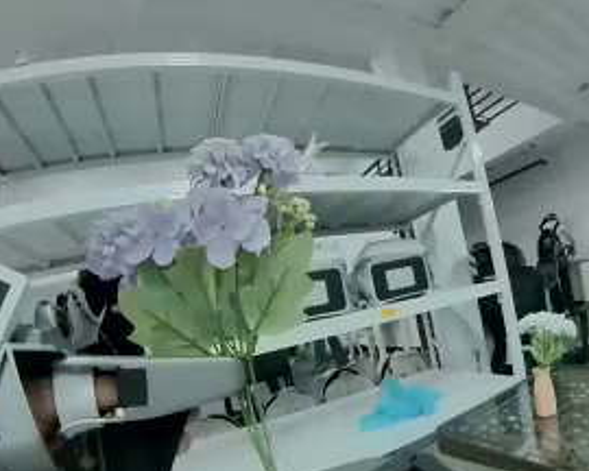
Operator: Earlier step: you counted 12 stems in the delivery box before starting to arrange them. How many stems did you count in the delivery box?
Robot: 12 stems
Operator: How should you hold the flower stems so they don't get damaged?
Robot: Gently, with a light grip
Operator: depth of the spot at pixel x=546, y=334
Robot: 25 inches or so.
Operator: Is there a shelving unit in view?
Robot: Yes, there is a shelving unit in view.
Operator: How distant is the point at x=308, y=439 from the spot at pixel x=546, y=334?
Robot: ~33 inches
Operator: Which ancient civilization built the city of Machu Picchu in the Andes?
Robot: The Inca civilization built Machu Picchu in the 15th century.
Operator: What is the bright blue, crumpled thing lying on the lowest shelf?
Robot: It looks like a crumpled piece of thin, soft material, such as a cloth or plastic.
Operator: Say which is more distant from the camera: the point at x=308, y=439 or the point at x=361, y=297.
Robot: The point at x=361, y=297 is further away.
